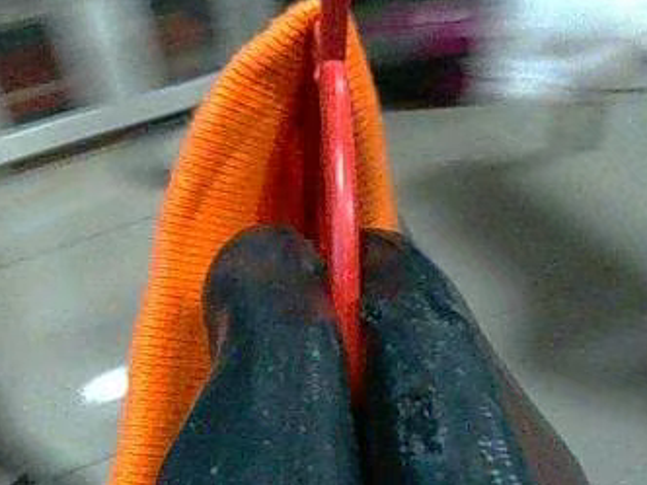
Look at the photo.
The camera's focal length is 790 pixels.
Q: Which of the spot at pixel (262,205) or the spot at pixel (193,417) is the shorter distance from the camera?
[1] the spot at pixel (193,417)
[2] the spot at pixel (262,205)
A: [1]
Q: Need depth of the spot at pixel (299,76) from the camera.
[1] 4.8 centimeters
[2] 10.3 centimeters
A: [2]
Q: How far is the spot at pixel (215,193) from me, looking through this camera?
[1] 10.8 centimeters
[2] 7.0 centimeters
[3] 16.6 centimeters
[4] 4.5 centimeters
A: [1]
